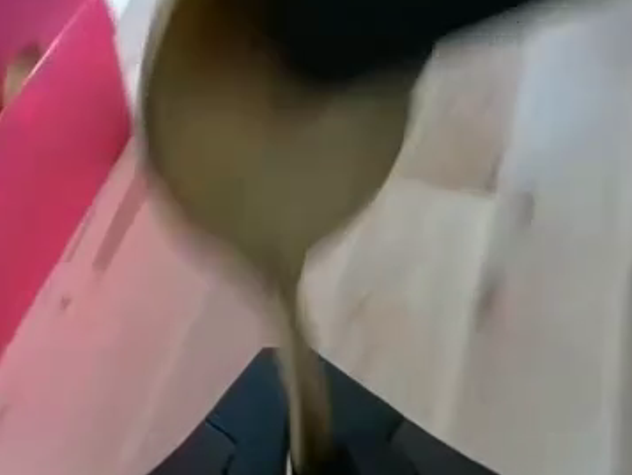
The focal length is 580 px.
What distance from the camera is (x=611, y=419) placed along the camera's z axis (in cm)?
17.2

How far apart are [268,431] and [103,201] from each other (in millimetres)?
195

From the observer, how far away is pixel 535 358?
0.603 ft

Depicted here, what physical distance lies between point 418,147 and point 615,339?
99 mm

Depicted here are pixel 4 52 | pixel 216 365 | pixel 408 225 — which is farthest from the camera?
pixel 4 52

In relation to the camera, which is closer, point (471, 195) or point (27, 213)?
point (27, 213)

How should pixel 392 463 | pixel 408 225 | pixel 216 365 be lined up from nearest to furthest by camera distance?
pixel 392 463 < pixel 216 365 < pixel 408 225

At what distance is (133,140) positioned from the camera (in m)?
0.257

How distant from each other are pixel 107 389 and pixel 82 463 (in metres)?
0.026

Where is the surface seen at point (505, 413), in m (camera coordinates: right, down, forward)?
(0.055, 0.052, 0.175)

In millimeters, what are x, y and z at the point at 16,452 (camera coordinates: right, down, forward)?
(-101, 72, 177)

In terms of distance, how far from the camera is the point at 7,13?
24.5cm

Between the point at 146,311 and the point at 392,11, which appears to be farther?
the point at 146,311

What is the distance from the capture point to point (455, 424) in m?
0.174

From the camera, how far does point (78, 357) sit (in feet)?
0.644

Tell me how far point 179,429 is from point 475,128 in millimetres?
162

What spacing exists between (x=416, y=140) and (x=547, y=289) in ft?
0.258

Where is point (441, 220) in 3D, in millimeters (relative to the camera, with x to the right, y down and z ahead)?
(45, -6, 217)

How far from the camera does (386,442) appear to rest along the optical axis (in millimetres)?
68

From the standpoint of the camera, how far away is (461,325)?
0.631 ft

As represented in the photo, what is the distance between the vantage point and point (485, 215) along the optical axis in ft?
0.710

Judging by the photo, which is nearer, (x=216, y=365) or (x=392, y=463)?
(x=392, y=463)

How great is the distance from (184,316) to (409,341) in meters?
0.079
